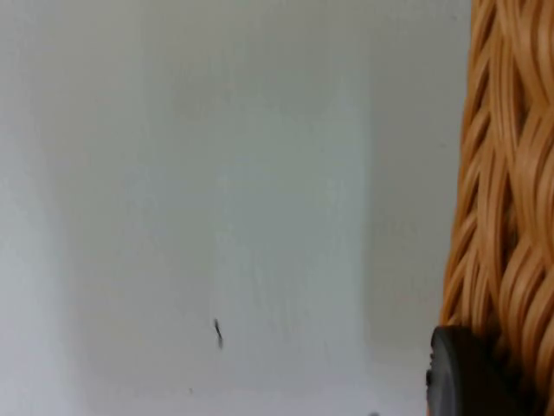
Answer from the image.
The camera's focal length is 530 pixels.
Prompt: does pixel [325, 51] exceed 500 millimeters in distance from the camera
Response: Nope.

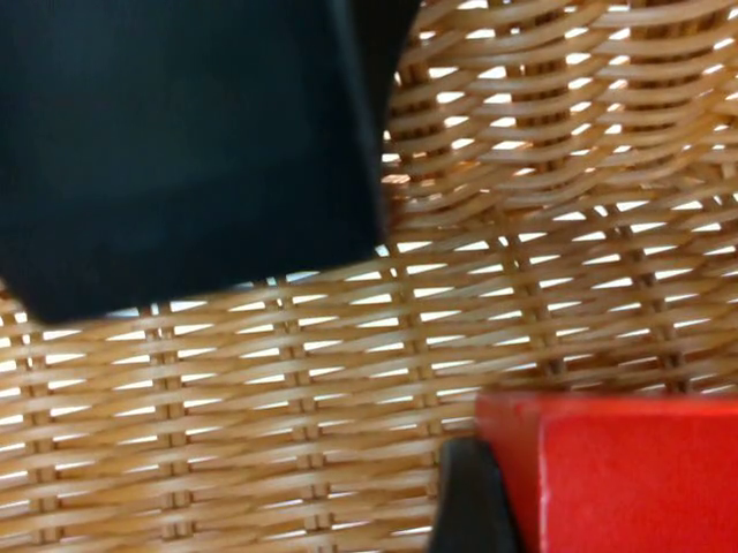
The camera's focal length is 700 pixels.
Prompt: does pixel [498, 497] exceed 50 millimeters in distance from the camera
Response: Yep.

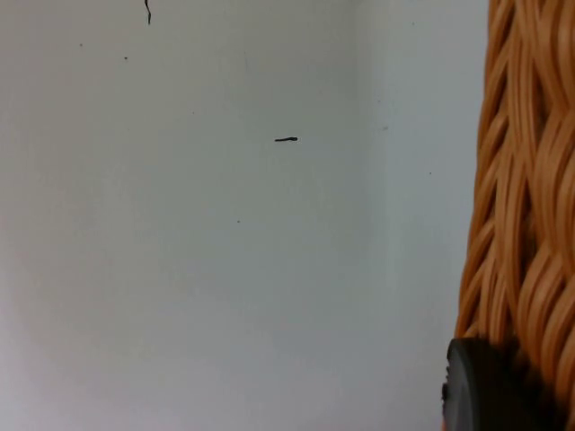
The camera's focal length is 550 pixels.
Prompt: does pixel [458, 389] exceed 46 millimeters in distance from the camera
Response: Yep.

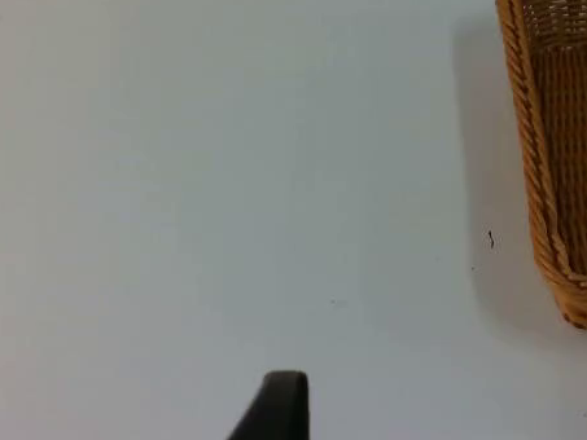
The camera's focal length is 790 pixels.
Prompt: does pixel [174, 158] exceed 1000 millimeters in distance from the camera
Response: Nope.

